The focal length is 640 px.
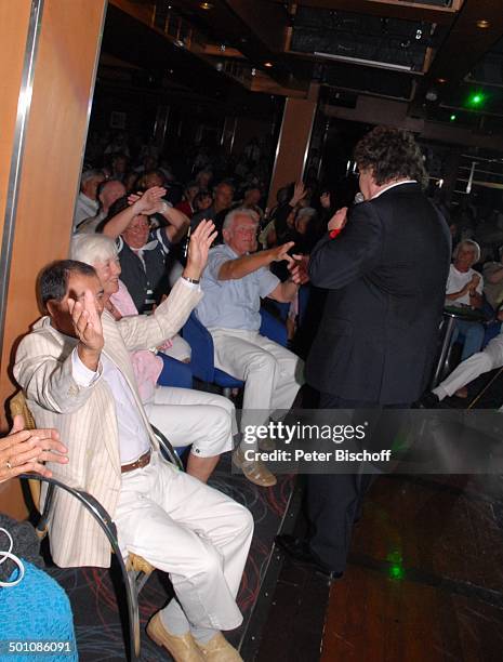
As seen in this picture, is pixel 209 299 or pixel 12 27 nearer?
pixel 12 27

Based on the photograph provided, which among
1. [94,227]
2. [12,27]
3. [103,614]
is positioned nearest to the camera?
[12,27]

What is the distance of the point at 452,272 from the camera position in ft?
19.6

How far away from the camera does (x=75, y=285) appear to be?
77.3 inches

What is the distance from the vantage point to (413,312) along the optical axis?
2525mm

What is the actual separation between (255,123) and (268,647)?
1489 centimetres

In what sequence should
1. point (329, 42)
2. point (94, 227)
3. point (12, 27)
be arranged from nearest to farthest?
point (12, 27)
point (94, 227)
point (329, 42)

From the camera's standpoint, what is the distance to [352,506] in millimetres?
2672

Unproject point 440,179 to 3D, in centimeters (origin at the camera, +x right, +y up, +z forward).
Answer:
(379, 304, 1289)

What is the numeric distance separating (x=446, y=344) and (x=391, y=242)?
10.7 feet

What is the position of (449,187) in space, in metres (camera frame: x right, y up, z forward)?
(4.01, 2.91, 13.05)

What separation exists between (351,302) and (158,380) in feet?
3.30

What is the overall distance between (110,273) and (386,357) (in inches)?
43.9

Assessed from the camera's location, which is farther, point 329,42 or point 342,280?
point 329,42

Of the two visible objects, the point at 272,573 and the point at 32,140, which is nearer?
the point at 32,140

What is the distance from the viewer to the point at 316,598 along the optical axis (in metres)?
2.59

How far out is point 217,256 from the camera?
149 inches

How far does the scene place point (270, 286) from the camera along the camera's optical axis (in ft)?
12.9

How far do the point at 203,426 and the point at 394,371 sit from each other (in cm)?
81

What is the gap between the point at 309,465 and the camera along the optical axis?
3666 mm

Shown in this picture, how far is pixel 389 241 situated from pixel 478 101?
676 cm

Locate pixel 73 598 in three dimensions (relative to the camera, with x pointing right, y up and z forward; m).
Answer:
(-0.66, -1.00, 2.39)

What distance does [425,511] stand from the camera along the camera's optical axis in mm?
3467
